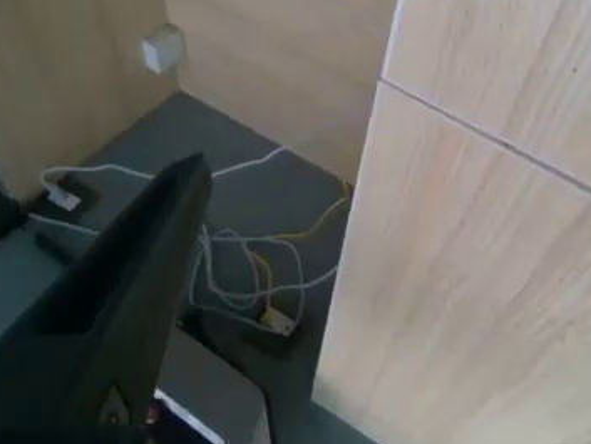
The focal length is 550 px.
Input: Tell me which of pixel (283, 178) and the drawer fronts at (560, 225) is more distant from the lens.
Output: The more distant is pixel (283, 178).
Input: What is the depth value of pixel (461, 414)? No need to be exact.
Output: Looks like 82 cm.
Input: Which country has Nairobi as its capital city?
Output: Kenya
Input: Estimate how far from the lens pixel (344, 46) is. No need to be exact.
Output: Somewhere near 107 cm.
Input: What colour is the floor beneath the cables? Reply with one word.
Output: Grey
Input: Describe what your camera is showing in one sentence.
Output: A dark gripper part reaches over a grey floor where white and yellow cables lie tangled between pale wood-look panels.
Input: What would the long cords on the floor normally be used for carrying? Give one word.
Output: Electricity
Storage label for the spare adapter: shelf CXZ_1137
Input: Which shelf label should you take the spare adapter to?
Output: The spare adapter should go to shelf CXZ_1137.
